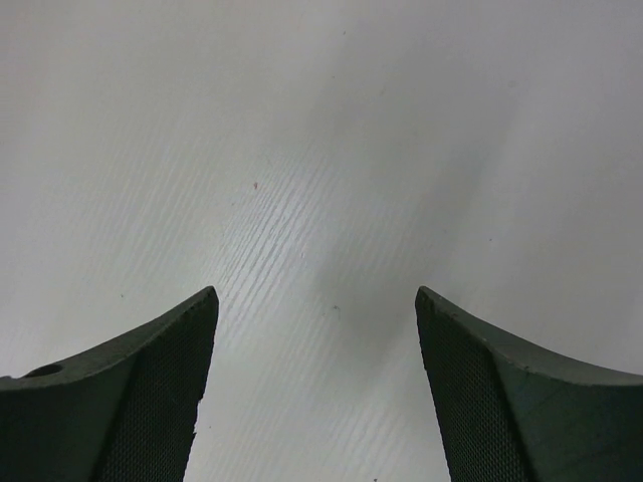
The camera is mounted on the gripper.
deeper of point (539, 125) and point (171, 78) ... Point (171, 78).
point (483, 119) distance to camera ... 20 cm.
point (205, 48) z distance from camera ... 23 cm.
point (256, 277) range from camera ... 22 cm.
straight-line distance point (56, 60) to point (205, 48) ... 10 cm.
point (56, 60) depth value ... 24 cm.
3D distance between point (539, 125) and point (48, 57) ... 29 cm.
